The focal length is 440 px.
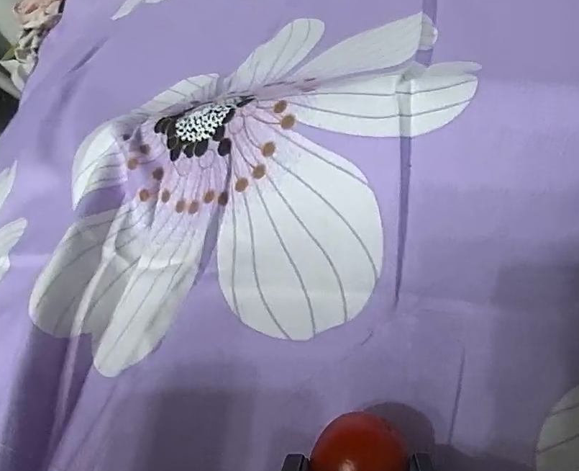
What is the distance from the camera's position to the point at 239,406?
14.5cm

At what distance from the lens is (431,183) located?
0.158 meters

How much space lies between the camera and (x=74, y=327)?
7.29 inches

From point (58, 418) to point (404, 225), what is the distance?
6.55 inches

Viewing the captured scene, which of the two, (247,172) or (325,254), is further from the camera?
(247,172)

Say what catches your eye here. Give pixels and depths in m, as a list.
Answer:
- purple cloth [505, 220]: 0.141 m

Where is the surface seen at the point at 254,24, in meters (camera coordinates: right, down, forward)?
(-0.031, -0.162, 0.311)

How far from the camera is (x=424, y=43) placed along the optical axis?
22.0 centimetres

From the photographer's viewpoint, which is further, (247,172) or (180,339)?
(247,172)

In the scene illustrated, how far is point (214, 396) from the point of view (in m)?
0.151

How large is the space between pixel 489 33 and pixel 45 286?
0.829 feet

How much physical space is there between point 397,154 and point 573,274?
77mm

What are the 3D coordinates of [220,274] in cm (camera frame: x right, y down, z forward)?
(-2.8, 1.5, 18.0)

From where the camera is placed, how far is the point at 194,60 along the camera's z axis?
310mm

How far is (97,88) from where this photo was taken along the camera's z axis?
35.8cm

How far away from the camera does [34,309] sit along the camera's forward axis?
0.175 meters

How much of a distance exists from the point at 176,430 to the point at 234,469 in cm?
3.0

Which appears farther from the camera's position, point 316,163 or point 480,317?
point 316,163
